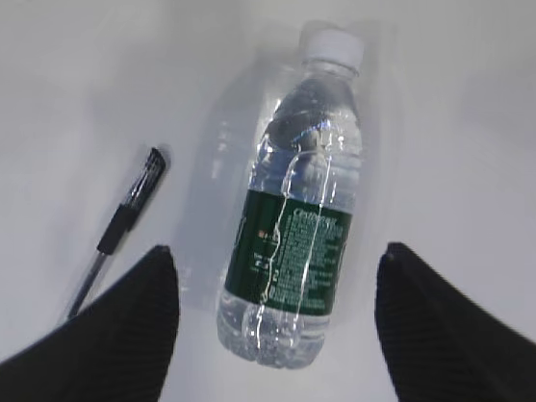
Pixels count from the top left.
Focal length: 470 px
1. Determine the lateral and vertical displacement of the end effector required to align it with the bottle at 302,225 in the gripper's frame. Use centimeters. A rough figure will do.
2 centimeters right, 6 centimeters down.
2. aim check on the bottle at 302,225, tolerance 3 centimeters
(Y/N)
N.
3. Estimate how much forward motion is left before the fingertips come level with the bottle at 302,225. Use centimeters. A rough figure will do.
10 centimeters.
